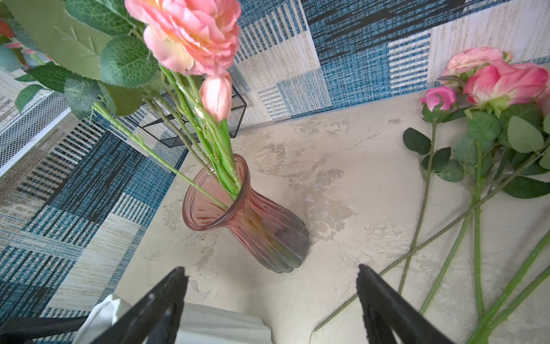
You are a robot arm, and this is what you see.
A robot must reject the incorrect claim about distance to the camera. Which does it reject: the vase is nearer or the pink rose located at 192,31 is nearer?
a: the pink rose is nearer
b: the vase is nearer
b
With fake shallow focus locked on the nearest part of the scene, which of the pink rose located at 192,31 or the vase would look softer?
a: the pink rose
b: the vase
b
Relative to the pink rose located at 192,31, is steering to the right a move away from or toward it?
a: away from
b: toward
a
